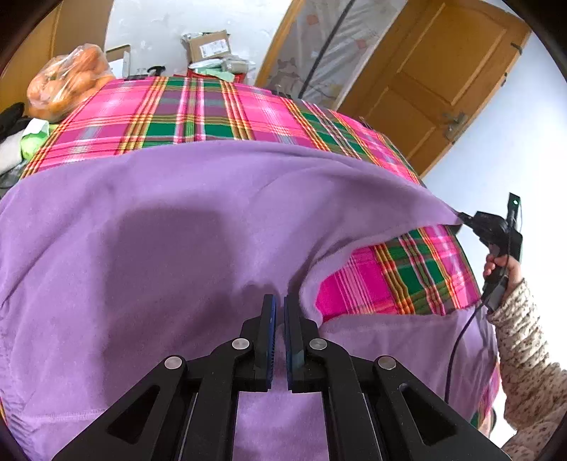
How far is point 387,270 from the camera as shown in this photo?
0.222m

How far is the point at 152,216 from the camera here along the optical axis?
0.454 feet

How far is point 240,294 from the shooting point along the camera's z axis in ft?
0.444

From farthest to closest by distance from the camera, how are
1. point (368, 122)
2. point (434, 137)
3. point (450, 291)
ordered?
point (368, 122) > point (434, 137) > point (450, 291)

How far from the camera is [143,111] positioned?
22.1 cm

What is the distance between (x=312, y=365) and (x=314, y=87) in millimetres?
1870

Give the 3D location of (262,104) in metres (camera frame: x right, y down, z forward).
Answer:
(-0.036, -0.259, 0.345)

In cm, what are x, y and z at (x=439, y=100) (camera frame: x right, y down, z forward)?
(86.1, -78.3, 76.2)

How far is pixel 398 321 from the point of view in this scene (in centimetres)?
17.9

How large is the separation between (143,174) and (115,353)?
0.139m

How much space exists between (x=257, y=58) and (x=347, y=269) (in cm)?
129.8

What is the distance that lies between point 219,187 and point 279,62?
1.566m

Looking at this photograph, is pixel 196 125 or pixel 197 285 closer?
pixel 197 285

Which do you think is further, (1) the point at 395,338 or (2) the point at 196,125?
(2) the point at 196,125

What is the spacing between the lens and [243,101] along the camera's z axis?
1.070 ft

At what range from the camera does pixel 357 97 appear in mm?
1382

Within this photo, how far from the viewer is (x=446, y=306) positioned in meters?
0.235
